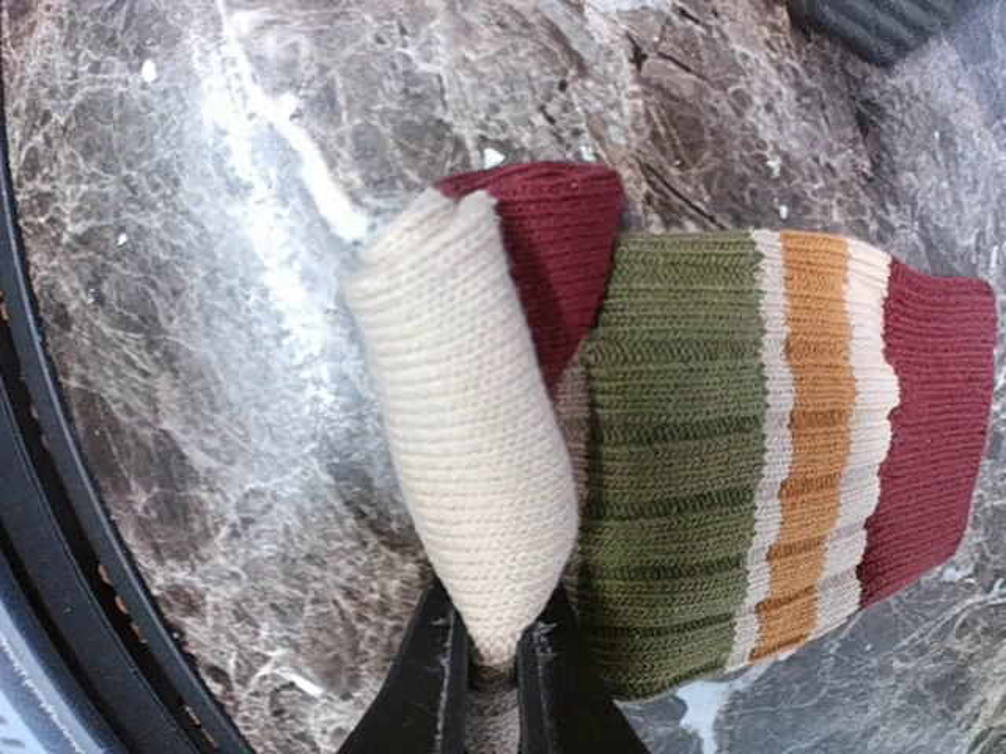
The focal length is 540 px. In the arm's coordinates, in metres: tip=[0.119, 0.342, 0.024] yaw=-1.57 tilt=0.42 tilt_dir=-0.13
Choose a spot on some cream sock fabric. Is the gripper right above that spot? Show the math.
Cream sock fabric: pixel (480, 454)
Where the gripper would land: (494, 570)
Gap right in the picture: about -0.002 m
Gap up in the picture: about 0.024 m
Picture right, in the arm's axes = (cos(yaw), sin(yaw)) = (cos(-1.57), sin(-1.57)) = (0.001, -1.000)
Picture up, in the arm's axes = (-sin(yaw), cos(yaw)) = (1.000, 0.001)
Move = gap right * picture right + gap up * picture up = -0.002 * (0.001, -1.000) + 0.024 * (1.000, 0.001) = (0.024, 0.002) m
Goal = tip + move = (0.119, 0.342) + (0.024, 0.002) = (0.143, 0.344) m
Distance to move = sqrt(0.024^2 + 0.002^2) = 0.024 m
Lined up (within 0.02 m)? 0.024 >= 0.02, so no
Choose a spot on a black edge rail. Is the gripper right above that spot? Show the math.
Black edge rail: pixel (60, 533)
Where the gripper would land: (494, 570)
Gap right in the picture: about -0.101 m
Gap up in the picture: about -0.009 m (measured parallel to the ground, though from here the point appears above the landing spot)
Picture right, in the arm's axes = (cos(yaw), sin(yaw)) = (cos(-1.57), sin(-1.57)) = (0.001, -1.000)
Picture up, in the arm's axes = (-sin(yaw), cos(yaw)) = (1.000, 0.001)
Move = gap right * picture right + gap up * picture up = -0.101 * (0.001, -1.000) + (-0.009) * (1.000, 0.001) = (-0.009, 0.101) m
Goal = tip + move = (0.119, 0.342) + (-0.009, 0.101) = (0.110, 0.443) m
Distance to move = sqrt((-0.009)^2 + 0.101^2) = 0.101 m
Lined up (within 0.02 m)? 0.101 >= 0.02, so no
